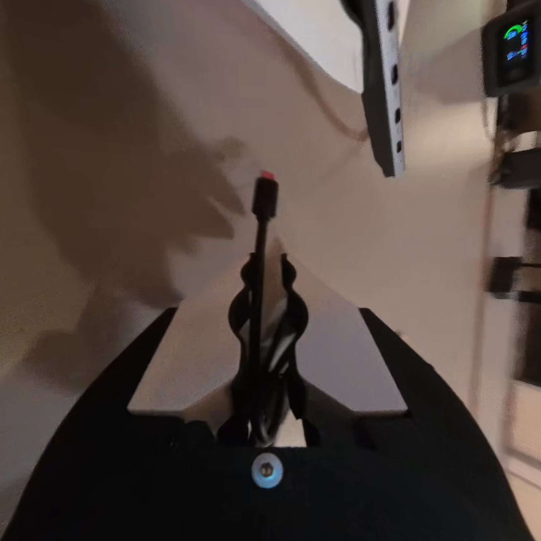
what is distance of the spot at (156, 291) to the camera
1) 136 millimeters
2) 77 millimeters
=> 1
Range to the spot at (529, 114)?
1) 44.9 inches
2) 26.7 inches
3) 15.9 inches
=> 3
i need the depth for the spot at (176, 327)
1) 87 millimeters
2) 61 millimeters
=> 1
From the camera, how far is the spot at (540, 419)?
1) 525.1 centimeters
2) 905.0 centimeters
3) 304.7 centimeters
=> 3
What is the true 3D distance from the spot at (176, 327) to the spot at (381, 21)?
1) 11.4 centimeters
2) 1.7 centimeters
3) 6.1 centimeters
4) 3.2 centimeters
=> 1
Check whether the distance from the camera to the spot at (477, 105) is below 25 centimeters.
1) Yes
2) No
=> 2
